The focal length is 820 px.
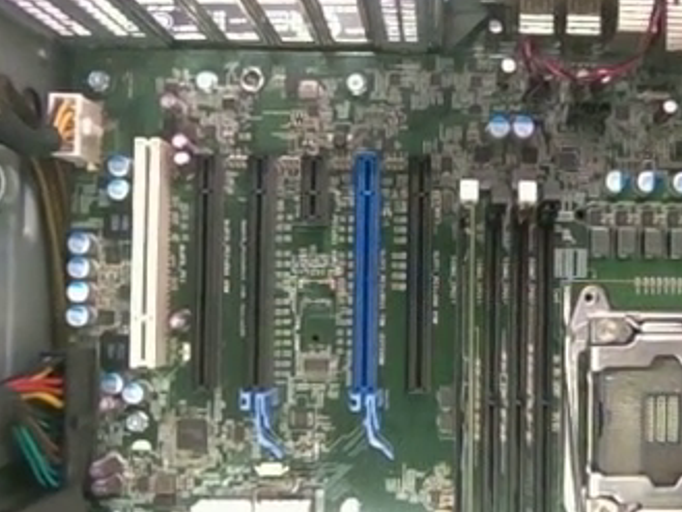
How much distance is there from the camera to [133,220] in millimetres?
321

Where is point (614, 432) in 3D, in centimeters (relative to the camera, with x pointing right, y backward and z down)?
(10.7, -30.8, 6.9)

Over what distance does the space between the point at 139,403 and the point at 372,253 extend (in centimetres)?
10.8

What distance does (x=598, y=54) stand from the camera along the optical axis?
31.7 cm

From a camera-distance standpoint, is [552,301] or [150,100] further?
[150,100]

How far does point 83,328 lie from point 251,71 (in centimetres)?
12.1

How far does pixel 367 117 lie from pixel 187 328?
0.109 m

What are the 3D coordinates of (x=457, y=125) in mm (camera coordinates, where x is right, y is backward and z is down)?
(46, -323, -52)

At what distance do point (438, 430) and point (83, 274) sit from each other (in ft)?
0.490

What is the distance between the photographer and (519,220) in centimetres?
31.5

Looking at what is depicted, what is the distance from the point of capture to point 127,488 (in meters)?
0.331

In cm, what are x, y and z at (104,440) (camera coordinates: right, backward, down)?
(-9.1, -33.2, 7.2)

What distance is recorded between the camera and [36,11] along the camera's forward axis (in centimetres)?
29.9

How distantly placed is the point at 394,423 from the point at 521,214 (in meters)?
0.096

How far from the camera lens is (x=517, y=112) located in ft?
1.052

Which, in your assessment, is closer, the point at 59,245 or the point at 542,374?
the point at 542,374

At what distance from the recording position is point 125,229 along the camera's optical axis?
1.088 feet

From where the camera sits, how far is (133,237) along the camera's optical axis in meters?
0.320

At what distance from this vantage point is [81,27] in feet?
1.036

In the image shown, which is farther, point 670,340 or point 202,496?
point 202,496

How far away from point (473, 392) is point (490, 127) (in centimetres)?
10.4
